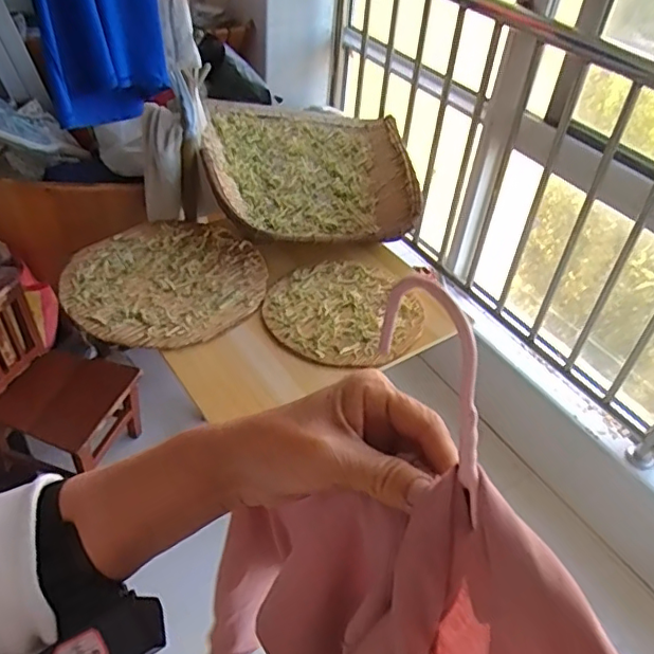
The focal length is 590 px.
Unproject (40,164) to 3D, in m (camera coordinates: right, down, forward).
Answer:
(-0.775, -0.440, 1.599)

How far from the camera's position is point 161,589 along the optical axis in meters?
1.33

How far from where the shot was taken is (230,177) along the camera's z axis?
5.044 ft

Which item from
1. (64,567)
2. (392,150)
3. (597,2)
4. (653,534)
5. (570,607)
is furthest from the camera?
(392,150)

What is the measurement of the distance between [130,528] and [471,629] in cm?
18.8

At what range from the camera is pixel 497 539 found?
23.7 cm

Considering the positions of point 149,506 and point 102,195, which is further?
point 102,195

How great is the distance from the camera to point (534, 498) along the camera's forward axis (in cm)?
170.8

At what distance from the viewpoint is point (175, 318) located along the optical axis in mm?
1341

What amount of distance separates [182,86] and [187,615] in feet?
4.06

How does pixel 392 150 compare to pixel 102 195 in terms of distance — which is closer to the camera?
pixel 102 195

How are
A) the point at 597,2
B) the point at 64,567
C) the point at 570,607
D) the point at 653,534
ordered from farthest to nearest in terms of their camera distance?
the point at 653,534, the point at 597,2, the point at 64,567, the point at 570,607

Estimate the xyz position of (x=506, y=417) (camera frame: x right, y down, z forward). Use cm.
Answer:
(52.7, 26.6, 173.6)

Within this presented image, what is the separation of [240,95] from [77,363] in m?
0.88

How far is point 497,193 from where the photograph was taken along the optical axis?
5.418ft

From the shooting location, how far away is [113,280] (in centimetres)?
140.7

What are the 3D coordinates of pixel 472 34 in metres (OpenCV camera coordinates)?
(0.366, -0.735, 1.483)

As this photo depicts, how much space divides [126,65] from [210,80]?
1.251 feet

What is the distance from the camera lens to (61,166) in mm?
1630

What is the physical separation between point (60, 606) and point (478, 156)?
1.59 metres

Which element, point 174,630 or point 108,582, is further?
point 174,630

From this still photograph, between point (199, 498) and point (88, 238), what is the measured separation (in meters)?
1.53

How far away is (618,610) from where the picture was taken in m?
1.56
